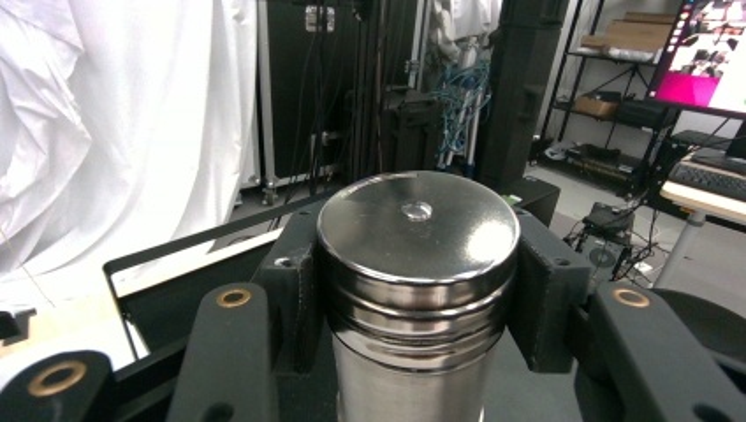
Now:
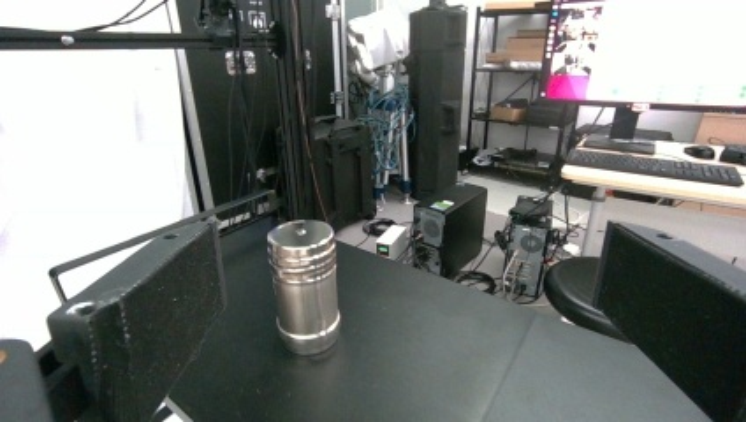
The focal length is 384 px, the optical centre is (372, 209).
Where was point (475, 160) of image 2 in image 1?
[547, 152]
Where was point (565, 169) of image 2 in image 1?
[668, 187]
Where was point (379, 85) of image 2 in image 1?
[458, 58]
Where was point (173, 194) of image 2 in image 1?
[235, 146]
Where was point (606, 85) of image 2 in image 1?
[739, 93]
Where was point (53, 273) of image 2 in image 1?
[108, 269]
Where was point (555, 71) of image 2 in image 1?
[676, 68]
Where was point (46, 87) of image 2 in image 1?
[133, 26]
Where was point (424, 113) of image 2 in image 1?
[503, 95]
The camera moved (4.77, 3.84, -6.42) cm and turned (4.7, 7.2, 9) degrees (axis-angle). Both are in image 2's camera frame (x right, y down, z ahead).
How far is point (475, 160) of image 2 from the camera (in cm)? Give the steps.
Match in image 1: (547, 152)
Lens distortion: small
With the camera's turn undone = (547, 152) rotated by (-4.7, -7.2, -9) degrees = (482, 164)
Disparity in x = 482 - 475 = 7 px, too small to triangulate
Estimated depth: about 305.0 cm
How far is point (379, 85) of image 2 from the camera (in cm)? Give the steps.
Match in image 1: (458, 58)
Lens distortion: small
With the camera's turn undone = (458, 58) rotated by (-4.7, -7.2, -9) degrees = (386, 88)
Disparity in x = 386 - 379 = 7 px, too small to triangulate
Estimated depth: about 243.2 cm
